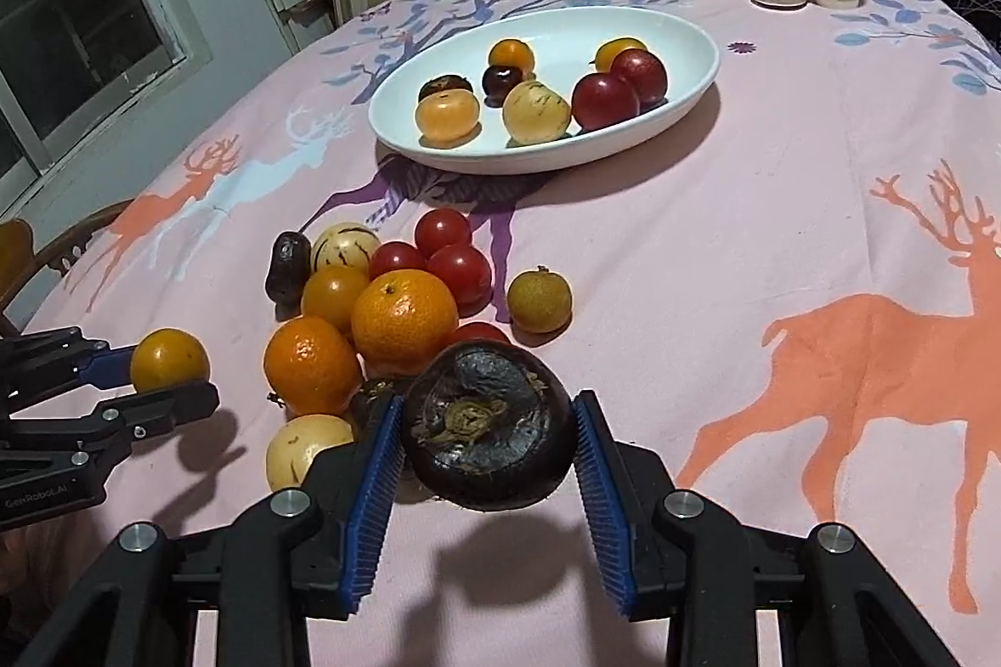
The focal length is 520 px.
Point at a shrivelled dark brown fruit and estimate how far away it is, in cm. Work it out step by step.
Position in the image: (488, 428)
Edge pixels: (402, 425), (574, 425)
Span in pixels = 574 − 402 = 172 px
Actual span ≈ 3.8 cm
Depth = focal length × actual span ÷ span in pixels = 520 × 3.8 ÷ 172 = 11.5 cm
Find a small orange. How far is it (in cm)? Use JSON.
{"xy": [313, 375], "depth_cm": 19.9}
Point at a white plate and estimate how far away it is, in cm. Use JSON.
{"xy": [563, 36], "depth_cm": 43.6}
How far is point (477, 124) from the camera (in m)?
0.36
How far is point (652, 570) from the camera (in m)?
0.07
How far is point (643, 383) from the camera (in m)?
0.19
